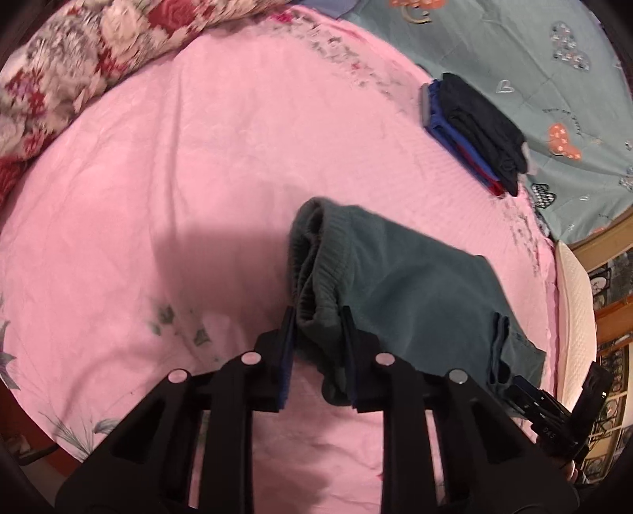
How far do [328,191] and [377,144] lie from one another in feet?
0.386

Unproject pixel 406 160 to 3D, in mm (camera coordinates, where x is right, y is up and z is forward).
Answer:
(117, 116, 277)

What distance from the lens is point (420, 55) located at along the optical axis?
42.2 cm

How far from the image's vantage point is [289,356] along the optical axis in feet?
0.279

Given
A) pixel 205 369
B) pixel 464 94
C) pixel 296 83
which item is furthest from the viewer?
pixel 464 94

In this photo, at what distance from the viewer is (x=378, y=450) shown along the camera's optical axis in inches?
4.64

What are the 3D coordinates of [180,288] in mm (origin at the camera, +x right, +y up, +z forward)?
(-72, -19, 115)

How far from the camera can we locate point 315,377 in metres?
0.129

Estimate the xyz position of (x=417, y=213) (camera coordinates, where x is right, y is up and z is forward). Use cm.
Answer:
(11.1, 4.2, 24.4)

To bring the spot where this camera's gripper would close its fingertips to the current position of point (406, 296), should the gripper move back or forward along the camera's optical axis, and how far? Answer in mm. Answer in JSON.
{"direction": "forward", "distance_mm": 42}

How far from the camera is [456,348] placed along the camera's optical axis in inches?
7.57

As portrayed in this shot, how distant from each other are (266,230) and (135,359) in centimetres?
11.2

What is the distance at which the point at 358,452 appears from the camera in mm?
114

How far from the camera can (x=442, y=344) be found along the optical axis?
0.186m

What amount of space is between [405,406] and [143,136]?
0.220 meters

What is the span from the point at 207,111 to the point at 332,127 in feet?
0.420

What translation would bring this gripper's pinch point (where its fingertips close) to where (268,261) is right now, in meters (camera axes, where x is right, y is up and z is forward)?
(-0.028, 0.029, 0.017)

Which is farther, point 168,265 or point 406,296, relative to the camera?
point 406,296

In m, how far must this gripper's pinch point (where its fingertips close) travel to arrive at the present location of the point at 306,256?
0.036

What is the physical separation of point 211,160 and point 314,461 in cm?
21.0

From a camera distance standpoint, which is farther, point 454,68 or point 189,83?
point 454,68

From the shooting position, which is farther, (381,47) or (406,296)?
(381,47)

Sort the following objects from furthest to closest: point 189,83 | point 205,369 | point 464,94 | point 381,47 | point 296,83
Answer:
point 381,47 > point 464,94 > point 296,83 > point 189,83 > point 205,369

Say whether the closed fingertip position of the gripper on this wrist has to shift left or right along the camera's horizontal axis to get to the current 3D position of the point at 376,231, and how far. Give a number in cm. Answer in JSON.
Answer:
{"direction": "right", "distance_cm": 4.3}

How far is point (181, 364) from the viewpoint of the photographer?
9.9 cm

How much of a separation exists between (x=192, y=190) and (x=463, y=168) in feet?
1.448

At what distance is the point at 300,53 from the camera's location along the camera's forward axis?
0.896ft
